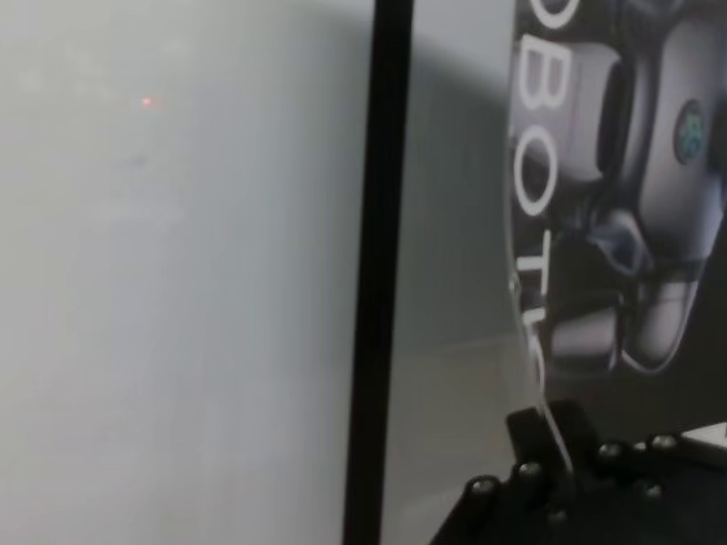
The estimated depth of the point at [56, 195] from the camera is 17.0 centimetres.
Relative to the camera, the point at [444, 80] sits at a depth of 22.4 centimetres.
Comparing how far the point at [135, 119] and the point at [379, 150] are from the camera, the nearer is the point at [135, 119].
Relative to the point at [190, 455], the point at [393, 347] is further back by 3.1 centimetres.
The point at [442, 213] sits 23.1 centimetres from the camera.
